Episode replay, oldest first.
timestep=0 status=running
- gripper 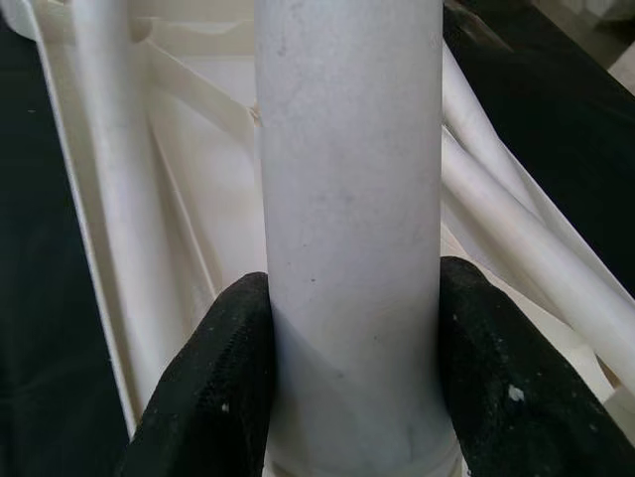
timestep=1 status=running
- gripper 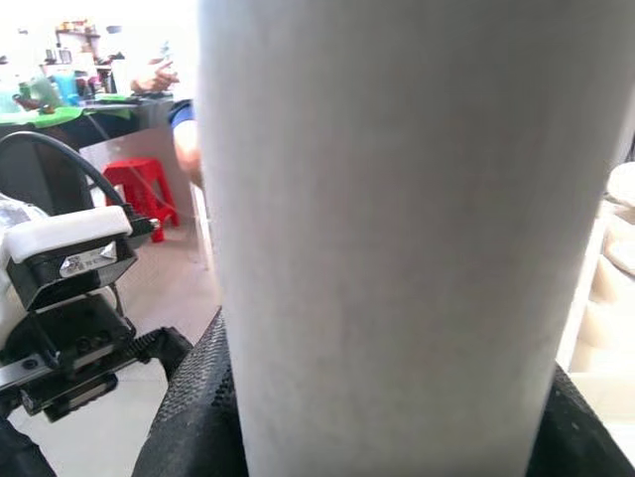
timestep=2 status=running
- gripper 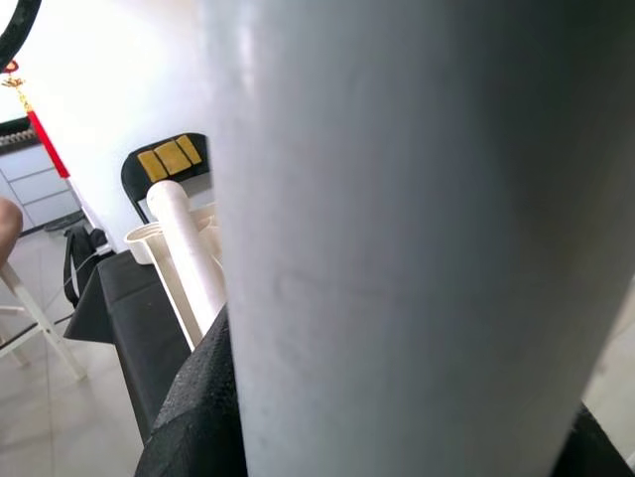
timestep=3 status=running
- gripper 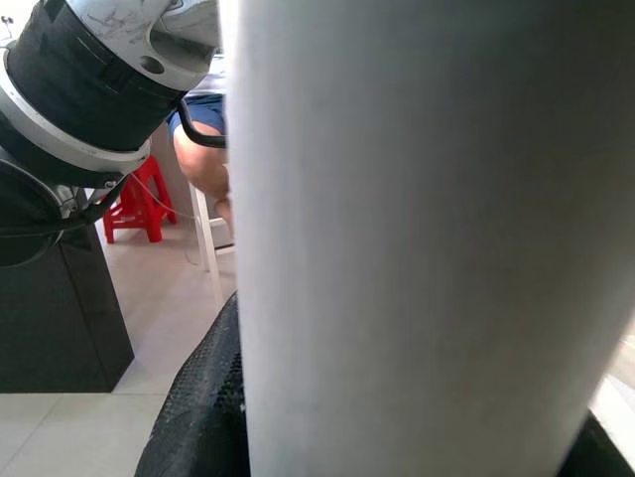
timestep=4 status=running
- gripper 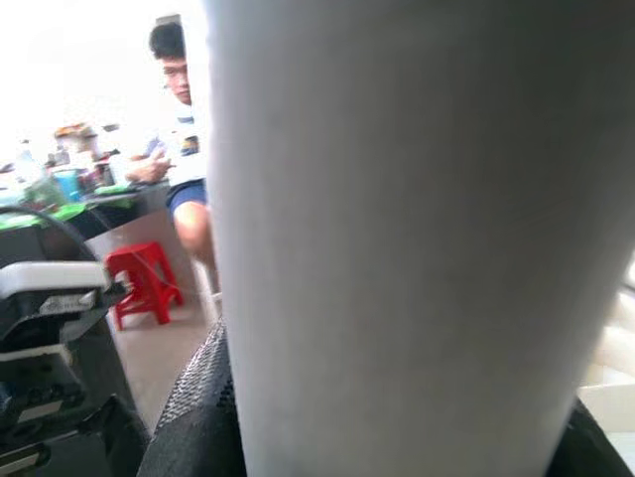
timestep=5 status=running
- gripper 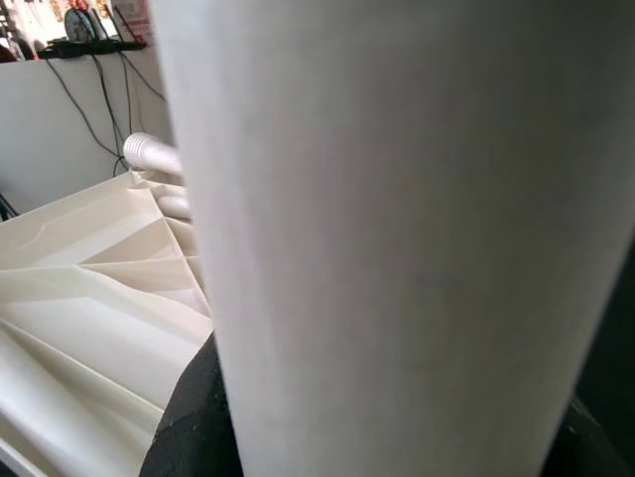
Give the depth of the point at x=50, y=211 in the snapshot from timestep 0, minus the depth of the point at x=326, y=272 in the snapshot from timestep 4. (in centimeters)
17.9
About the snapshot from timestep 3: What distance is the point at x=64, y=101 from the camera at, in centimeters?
15.9
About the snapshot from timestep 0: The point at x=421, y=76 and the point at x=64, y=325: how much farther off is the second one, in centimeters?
13.3
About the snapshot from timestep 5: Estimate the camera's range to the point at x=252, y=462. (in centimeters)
6.3
